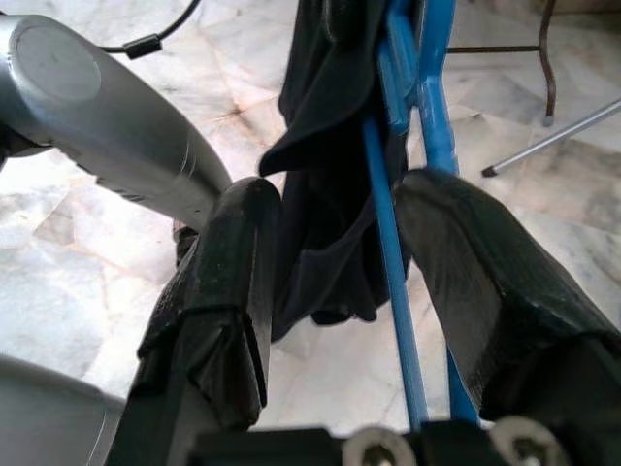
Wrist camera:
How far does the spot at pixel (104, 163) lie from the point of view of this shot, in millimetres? Roughly 320 millimetres.
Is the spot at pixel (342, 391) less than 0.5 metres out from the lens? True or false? False.
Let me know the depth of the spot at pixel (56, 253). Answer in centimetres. Roughly 89.7 centimetres.
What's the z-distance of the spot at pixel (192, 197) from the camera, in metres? Roughly 0.405 metres.
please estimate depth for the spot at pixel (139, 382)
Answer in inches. Roughly 2.9 inches.
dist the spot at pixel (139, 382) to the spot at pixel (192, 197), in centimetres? Roughly 34.7 centimetres.
